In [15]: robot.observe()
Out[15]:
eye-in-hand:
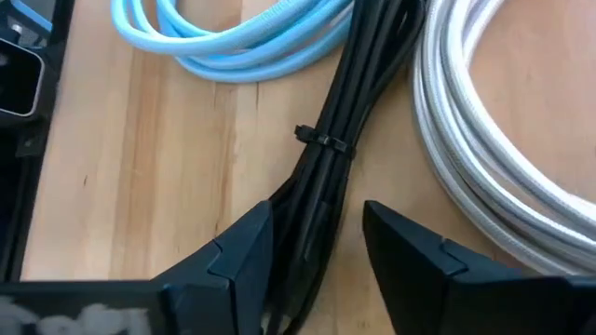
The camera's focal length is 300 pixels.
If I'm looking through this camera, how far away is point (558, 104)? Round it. 9 centimetres
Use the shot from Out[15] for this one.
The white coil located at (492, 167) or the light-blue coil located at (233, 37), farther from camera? the light-blue coil
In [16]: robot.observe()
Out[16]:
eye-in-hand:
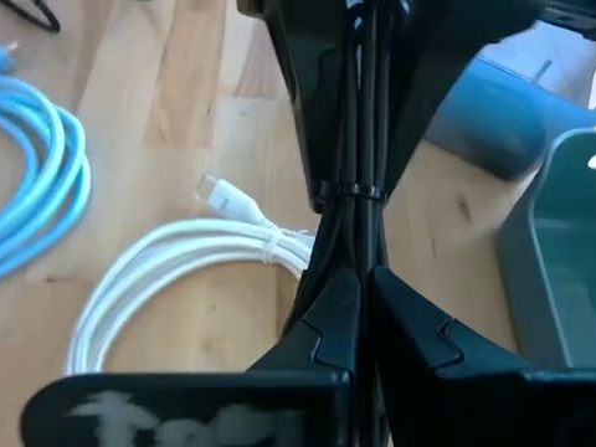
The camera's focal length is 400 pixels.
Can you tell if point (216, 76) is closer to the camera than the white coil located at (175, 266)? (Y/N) N
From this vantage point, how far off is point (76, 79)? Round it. 29 centimetres
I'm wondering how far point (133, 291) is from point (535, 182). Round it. 22 centimetres
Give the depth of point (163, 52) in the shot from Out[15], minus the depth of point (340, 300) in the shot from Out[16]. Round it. 4 centimetres
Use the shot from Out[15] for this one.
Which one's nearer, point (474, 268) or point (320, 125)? point (474, 268)
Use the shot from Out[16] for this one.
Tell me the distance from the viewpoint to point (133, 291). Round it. 21 centimetres
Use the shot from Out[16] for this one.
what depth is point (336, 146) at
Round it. 12 centimetres
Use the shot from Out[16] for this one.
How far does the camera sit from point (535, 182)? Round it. 20 centimetres
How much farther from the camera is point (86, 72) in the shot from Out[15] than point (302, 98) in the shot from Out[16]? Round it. 6 centimetres
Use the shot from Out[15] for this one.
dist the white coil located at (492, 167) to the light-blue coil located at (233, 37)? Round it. 10 centimetres
